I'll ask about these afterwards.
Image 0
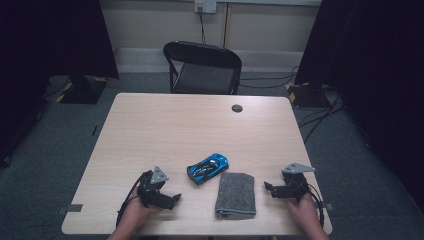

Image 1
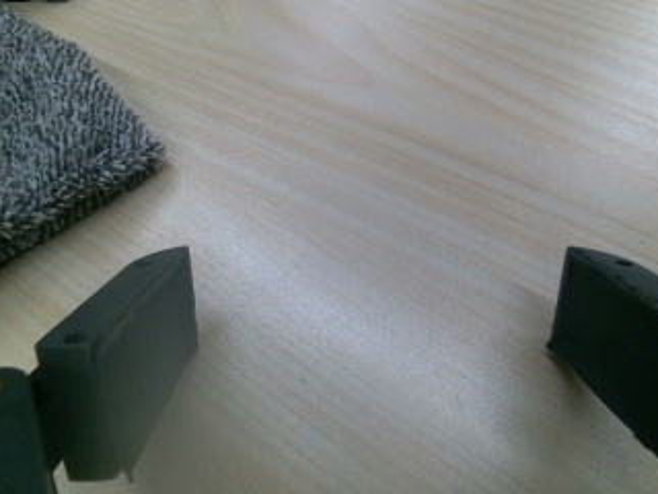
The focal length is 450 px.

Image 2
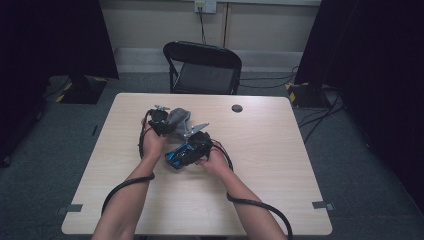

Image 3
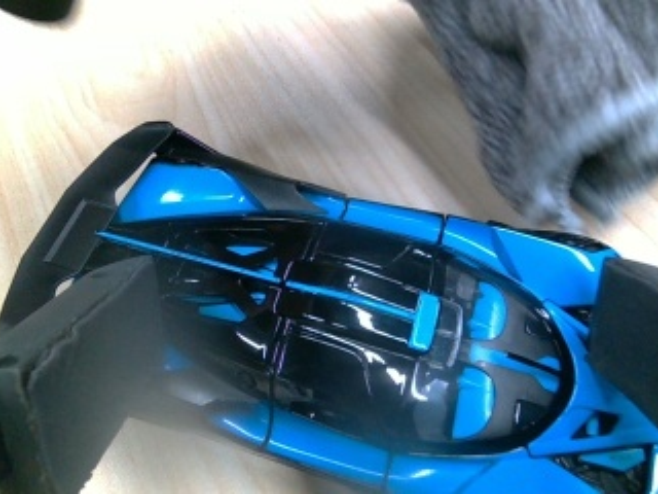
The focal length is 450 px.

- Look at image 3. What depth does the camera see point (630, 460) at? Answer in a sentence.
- It's 85 millimetres away.
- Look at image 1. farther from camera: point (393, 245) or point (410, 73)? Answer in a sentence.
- The more distant is point (410, 73).
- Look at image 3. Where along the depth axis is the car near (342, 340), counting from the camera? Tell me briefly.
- Approximately 88 millimetres.
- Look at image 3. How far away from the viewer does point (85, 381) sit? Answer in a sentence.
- That's 62 millimetres.
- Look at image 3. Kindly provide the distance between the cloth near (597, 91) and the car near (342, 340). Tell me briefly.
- About 80 millimetres, straight-line.
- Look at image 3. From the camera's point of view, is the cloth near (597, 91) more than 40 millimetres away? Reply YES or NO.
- YES
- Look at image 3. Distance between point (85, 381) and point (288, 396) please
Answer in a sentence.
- That's roughly 38 millimetres.
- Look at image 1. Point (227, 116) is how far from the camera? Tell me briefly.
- 136 millimetres.
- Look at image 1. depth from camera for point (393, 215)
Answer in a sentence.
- That's 118 millimetres.
